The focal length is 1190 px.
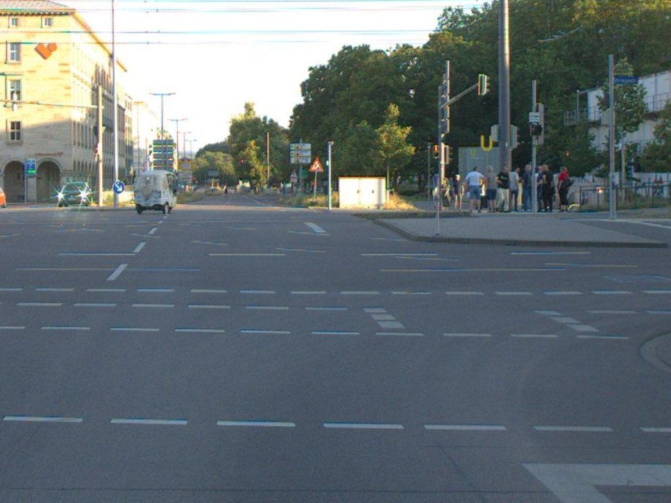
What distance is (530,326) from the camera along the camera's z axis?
13.0 m

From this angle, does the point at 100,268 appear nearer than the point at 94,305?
No

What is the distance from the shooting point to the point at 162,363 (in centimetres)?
1003

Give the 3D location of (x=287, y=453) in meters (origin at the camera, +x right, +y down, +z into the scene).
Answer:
(-0.28, 1.11, 6.88)

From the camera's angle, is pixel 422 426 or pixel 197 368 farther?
pixel 197 368

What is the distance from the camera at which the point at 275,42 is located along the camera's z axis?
38.8 meters

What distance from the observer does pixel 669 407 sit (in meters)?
8.82

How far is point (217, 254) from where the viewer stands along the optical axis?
22778 millimetres

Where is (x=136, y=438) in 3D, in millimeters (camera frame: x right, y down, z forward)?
(-1228, 1100, 7313)

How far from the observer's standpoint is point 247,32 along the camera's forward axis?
35.9 m

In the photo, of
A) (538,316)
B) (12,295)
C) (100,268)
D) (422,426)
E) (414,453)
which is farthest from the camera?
(100,268)

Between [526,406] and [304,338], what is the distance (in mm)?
3493

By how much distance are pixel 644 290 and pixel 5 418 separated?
1104 centimetres

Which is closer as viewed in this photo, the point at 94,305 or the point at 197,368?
the point at 197,368

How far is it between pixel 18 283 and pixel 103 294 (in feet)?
6.38

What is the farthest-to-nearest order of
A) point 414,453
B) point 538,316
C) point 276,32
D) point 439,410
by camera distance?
point 276,32 > point 538,316 > point 439,410 > point 414,453

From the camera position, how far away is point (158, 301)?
1489 centimetres

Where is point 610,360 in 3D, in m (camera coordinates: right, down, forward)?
(2.46, 0.93, 10.96)

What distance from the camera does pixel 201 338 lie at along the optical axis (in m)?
11.6

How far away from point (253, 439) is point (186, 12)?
105 ft

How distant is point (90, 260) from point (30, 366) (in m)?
11.6

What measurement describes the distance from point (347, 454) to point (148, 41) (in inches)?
1282

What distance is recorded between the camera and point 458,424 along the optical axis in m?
7.92
